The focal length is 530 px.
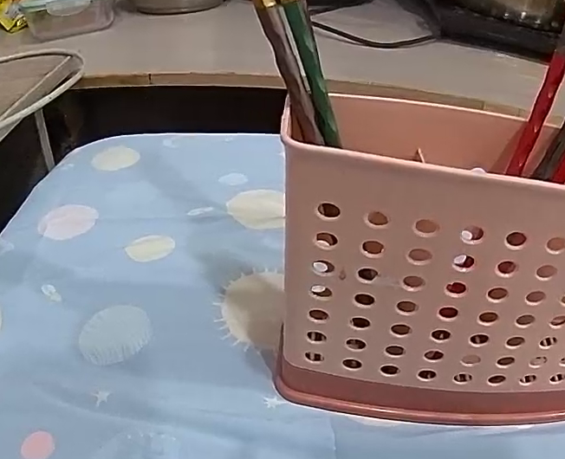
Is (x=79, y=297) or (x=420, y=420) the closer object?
(x=420, y=420)

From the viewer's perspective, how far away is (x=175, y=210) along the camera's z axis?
409 millimetres

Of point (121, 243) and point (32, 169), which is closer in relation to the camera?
point (121, 243)

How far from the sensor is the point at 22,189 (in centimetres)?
62.0

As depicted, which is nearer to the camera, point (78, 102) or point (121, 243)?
point (121, 243)

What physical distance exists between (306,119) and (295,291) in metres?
0.075

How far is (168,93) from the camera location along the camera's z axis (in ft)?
1.928

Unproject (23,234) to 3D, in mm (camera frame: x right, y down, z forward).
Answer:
(-201, -3, 384)

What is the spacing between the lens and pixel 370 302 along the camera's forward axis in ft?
0.754

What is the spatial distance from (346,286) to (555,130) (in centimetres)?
12.9

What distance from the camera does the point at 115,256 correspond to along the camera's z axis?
14.28 inches

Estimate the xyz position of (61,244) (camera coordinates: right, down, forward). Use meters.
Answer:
(-0.163, 0.007, 0.373)

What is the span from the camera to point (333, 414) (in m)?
0.265

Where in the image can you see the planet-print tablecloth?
(188, 384)

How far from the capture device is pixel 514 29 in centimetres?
68.6

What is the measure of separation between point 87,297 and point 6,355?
6.6 cm

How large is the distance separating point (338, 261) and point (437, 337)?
2.43 inches

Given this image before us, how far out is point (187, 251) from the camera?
367 mm
